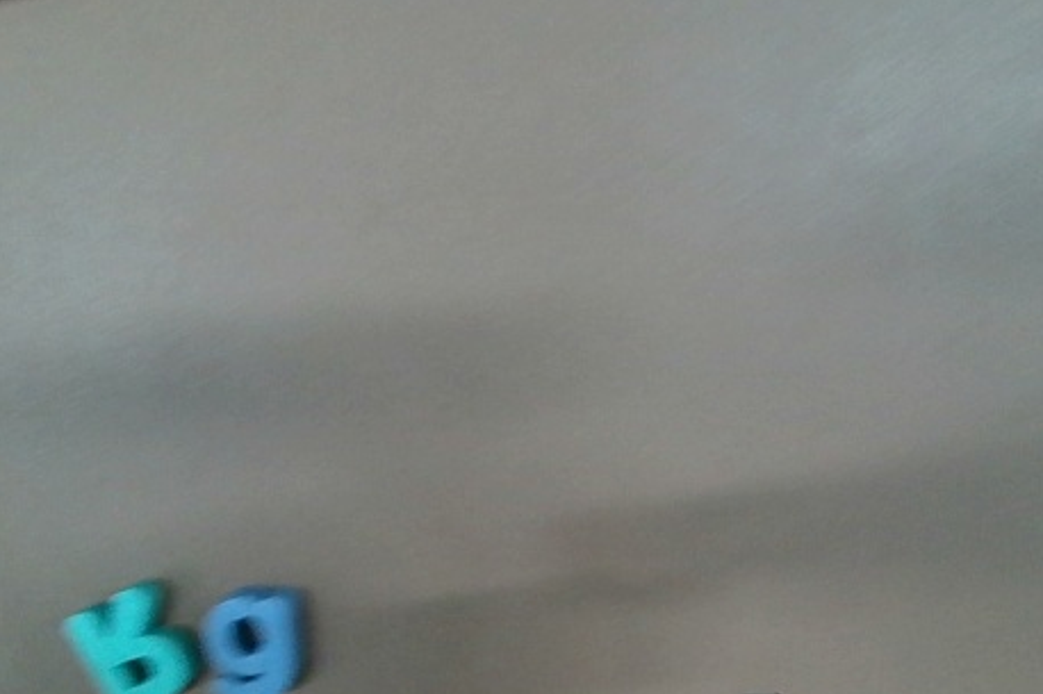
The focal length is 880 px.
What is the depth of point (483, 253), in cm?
23.2
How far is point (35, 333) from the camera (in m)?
0.244
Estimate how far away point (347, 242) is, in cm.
23.4
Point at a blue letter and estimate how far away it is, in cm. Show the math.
Location: (140, 661)
Edge pixels: (90, 675), (173, 628)
Size in the image = √((173 - 90)² + (675 - 628)²) = 95 px
True size ≈ 2.7 cm
Distance from the camera = focal length · true size / size in the image = 880 · 2.7 / 95 = 25.0 cm
